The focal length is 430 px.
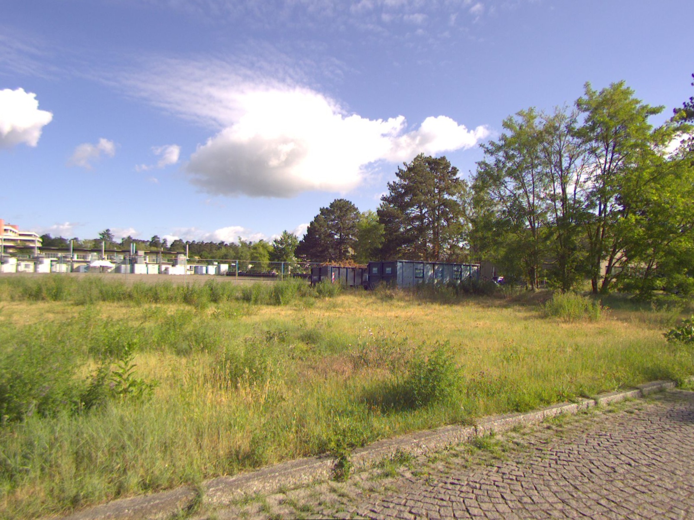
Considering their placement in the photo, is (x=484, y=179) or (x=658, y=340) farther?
(x=484, y=179)

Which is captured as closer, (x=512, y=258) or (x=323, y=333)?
(x=323, y=333)

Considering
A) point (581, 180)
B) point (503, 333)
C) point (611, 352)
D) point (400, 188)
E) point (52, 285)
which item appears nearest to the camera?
point (611, 352)

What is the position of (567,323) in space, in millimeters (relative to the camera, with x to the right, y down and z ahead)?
(5779, 1620, 11376)

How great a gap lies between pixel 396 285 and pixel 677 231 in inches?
541

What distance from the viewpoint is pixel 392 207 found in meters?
60.2

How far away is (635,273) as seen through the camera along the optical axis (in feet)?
62.9

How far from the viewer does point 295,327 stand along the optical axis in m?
9.54

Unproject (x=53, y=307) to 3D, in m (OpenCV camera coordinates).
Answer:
(-8.67, 1.33, 12.37)

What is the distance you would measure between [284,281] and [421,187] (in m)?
49.8

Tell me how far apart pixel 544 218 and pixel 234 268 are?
20.0 meters

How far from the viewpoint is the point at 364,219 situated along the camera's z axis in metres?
79.6

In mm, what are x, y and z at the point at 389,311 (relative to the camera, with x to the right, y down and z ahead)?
(1428, 1662, 14302)

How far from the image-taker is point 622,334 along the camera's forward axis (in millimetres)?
9101

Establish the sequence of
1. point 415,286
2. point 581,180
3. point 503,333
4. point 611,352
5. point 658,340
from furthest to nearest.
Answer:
point 581,180 → point 415,286 → point 503,333 → point 658,340 → point 611,352

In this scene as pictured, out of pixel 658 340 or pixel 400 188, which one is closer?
pixel 658 340

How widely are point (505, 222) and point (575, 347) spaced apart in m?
14.1

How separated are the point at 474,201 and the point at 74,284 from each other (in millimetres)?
19954

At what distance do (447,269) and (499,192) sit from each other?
16.1ft

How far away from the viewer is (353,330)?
32.3ft

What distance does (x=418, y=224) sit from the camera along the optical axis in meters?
60.0

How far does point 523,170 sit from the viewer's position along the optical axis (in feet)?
75.9

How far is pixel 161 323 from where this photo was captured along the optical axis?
7.93 meters
